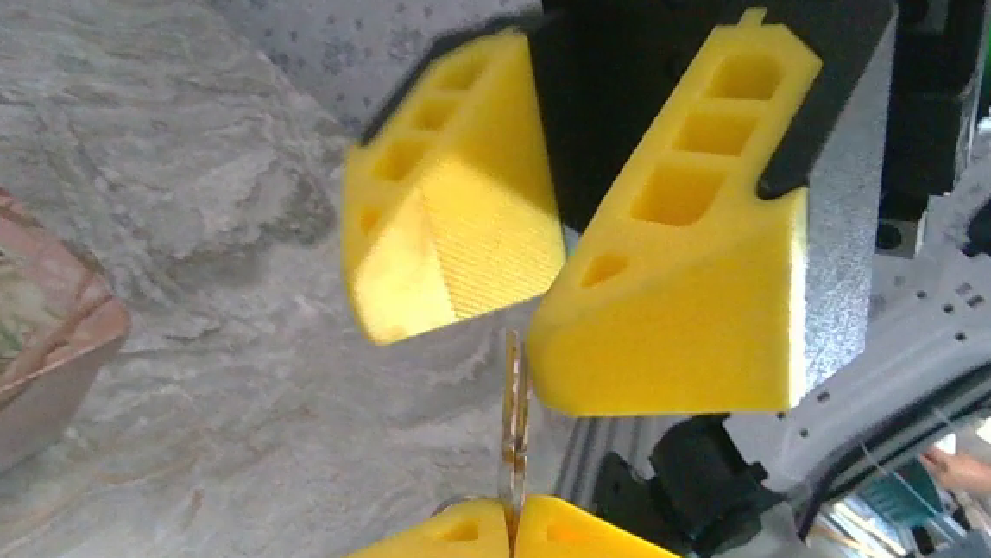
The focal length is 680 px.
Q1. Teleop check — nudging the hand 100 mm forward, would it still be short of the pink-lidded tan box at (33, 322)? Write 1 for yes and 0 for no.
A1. 1

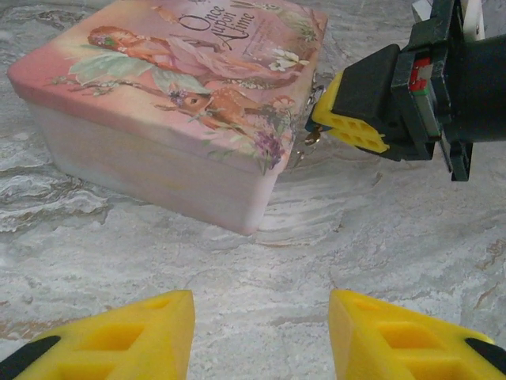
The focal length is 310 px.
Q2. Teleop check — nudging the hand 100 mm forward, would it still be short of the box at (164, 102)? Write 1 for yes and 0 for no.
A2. 1

